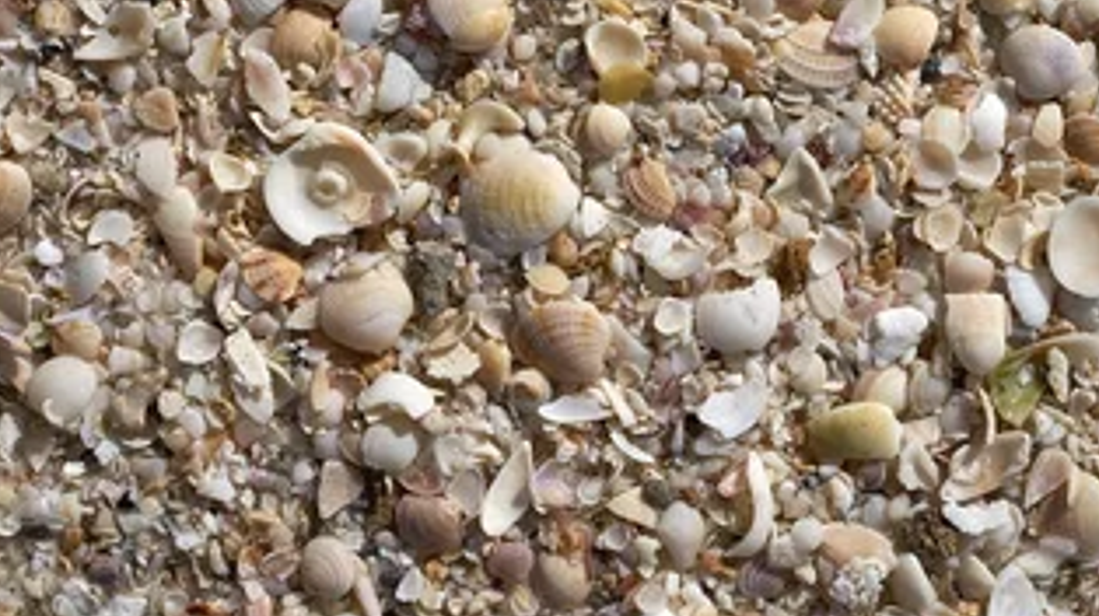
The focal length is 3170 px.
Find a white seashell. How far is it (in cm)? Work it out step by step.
Position in the image: (330, 187)
Endpoints: (267, 201), (393, 173)
Size in pixels = sqrt((393 - 267)^2 + (201 - 173)^2) = 129 px
True size: about 2.3 cm
Depth = focal length * true size / size in pixels = 3170 * 2.3 / 129 = 56.5 cm
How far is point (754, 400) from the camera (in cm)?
57.6
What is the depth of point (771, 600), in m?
0.58
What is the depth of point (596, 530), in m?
0.57
